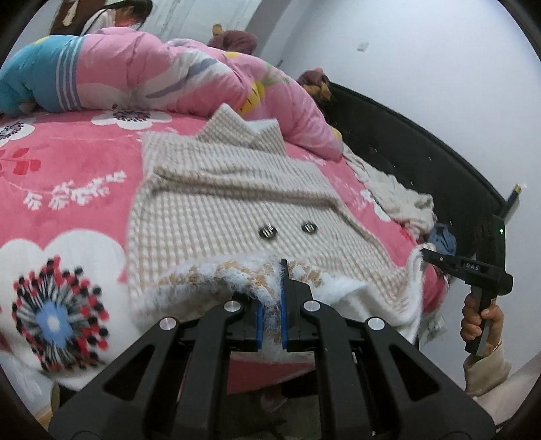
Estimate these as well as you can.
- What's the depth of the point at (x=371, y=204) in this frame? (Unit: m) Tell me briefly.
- The distance from the camera to the point at (x=371, y=204) is 0.628 meters.
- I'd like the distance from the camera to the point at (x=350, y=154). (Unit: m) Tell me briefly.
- The camera sees the point at (x=350, y=154) at a depth of 0.927 meters.
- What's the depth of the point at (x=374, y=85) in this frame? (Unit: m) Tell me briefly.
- In camera coordinates, the point at (x=374, y=85) has a depth of 1.096 meters.
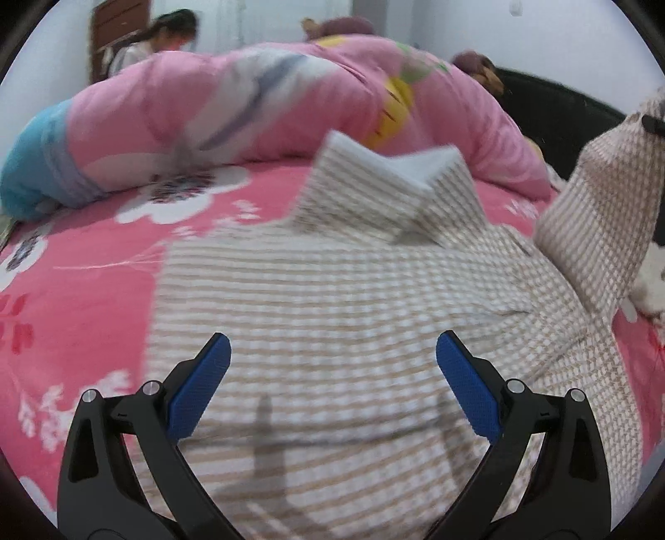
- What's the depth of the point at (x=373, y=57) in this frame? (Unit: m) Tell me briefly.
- The distance from the camera to the point at (x=373, y=57) is 0.343 meters.
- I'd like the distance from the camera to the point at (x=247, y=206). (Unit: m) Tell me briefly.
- The camera sees the point at (x=247, y=206) at a depth of 0.324 meters.
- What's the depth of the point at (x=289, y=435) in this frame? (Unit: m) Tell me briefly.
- In camera coordinates, the point at (x=289, y=435) has a depth of 0.116 meters.
